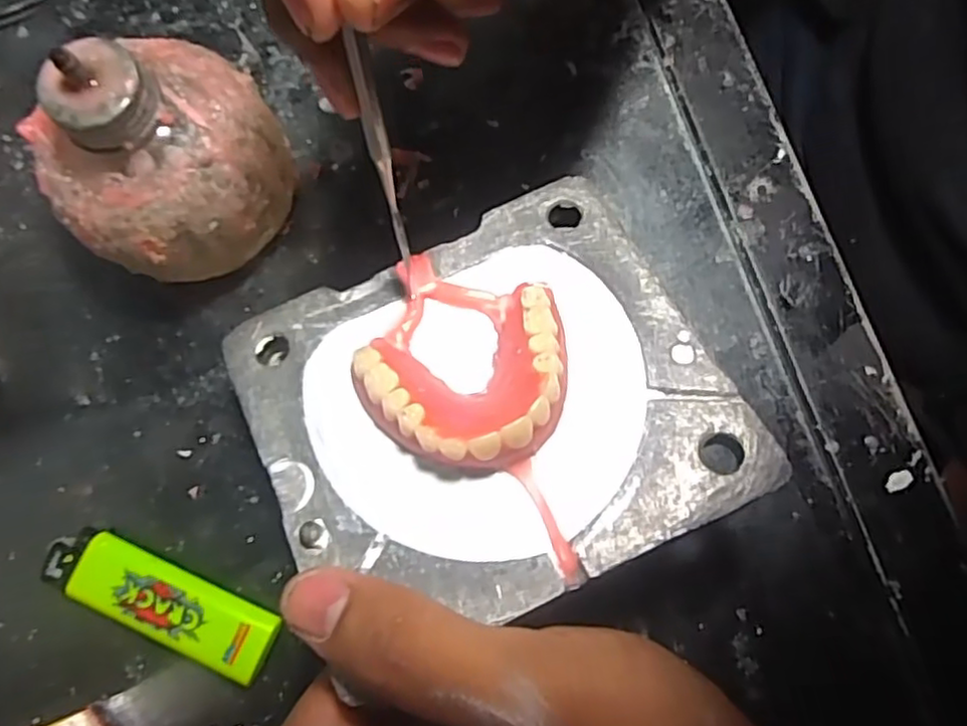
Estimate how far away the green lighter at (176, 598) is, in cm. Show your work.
Edge pixels: (52, 546), (268, 654)
Real span ≈ 7.9 cm
Span in pixels = √((268 − 52)² + (654 − 546)²) = 241 px
Focal length ≈ 680 px
Distance from the camera = focal length × real span ÷ span in pixels = 680 × 7.9 ÷ 241 = 22.3 cm
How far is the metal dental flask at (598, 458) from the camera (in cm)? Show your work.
Edge pixels: (288, 546), (704, 343)
Real span ≈ 13.4 cm
Span in pixels = √((704 − 288)² + (546 − 343)²) = 463 px
Distance from the camera = focal length × real span ÷ span in pixels = 680 × 13.4 ÷ 463 = 19.7 cm
